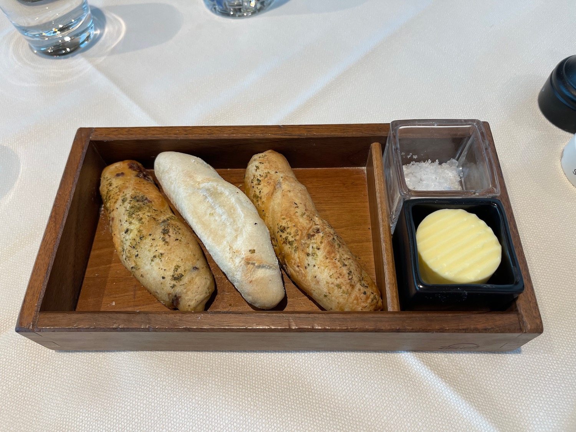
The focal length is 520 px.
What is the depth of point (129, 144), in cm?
36.9
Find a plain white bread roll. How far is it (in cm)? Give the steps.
Pixel: (224, 225)
Opposite edges: (168, 151), (279, 301)
Size in pixels = √((279 − 168)² + (301 − 151)²) = 187 px
Real size ≈ 11.8 cm
Depth = focal length × real size ÷ size in pixels = 520 × 11.8 ÷ 187 = 32.8 cm
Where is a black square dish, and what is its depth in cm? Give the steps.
Pixel: (454, 291)
Opposite edges: (392, 240), (523, 282)
Size in pixels = √((523 − 392)² + (282 − 240)²) = 138 px
Real size ≈ 8.0 cm
Depth = focal length × real size ÷ size in pixels = 520 × 8.0 ÷ 138 = 30.1 cm
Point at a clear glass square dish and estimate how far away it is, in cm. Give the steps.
Pixel: (441, 151)
Opposite edges: (383, 162), (493, 155)
Size in pixels = √((493 − 383)² + (162 − 155)²) = 110 px
Real size ≈ 7.5 cm
Depth = focal length × real size ÷ size in pixels = 520 × 7.5 ÷ 110 = 35.5 cm
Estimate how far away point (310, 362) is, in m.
0.333
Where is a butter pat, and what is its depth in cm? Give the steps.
Pixel: (456, 248)
Opposite edges: (416, 235), (500, 261)
Size in pixels = √((500 − 416)² + (261 − 235)²) = 88 px
Real size ≈ 5.1 cm
Depth = focal length × real size ÷ size in pixels = 520 × 5.1 ÷ 88 = 30.1 cm
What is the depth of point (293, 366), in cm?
33.2
